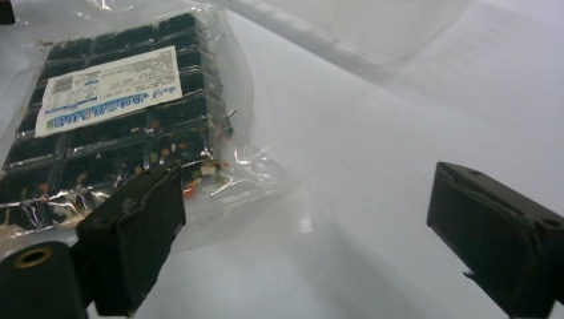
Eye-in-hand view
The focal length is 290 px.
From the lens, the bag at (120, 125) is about one hundred seventy-eight millimetres away.
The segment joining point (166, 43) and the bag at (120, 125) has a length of eighty-four millimetres.
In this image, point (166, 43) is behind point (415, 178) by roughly sixty-one millimetres.
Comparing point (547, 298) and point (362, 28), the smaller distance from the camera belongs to point (547, 298).
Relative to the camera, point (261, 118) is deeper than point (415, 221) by forty-eight millimetres.
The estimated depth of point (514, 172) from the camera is one hundred sixty millimetres.
